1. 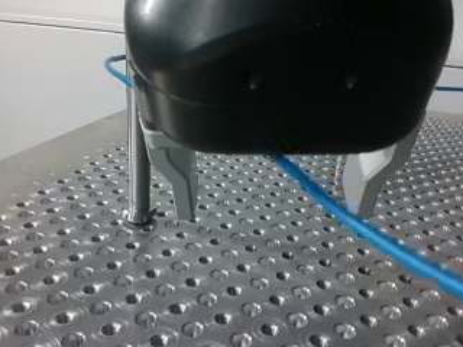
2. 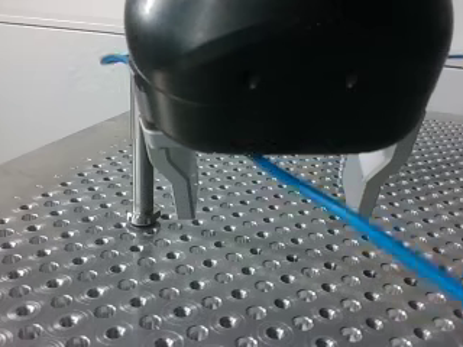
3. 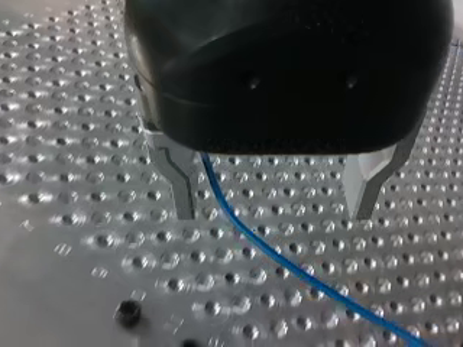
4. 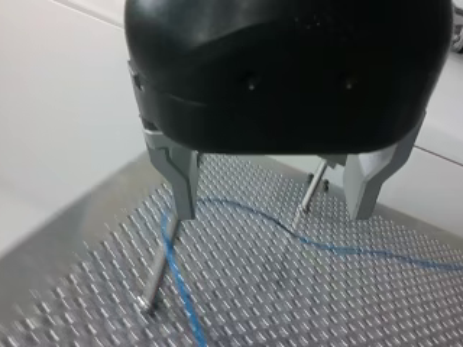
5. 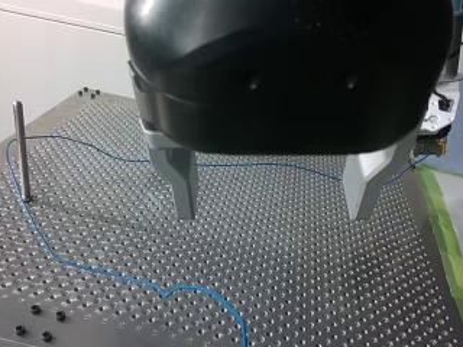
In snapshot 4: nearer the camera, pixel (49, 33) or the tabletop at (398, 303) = the tabletop at (398, 303)
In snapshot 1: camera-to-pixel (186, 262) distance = 22.0 centimetres
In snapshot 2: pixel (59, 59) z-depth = 127.3 centimetres
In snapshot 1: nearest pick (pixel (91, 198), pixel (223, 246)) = pixel (223, 246)
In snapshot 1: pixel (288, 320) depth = 18.6 centimetres
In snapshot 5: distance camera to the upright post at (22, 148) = 63.2 centimetres
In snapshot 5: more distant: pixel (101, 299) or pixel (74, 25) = pixel (74, 25)
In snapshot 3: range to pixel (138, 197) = 23.3 centimetres
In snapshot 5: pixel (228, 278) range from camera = 59.5 centimetres
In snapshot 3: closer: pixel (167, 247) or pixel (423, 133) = pixel (167, 247)
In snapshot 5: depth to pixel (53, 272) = 55.5 centimetres
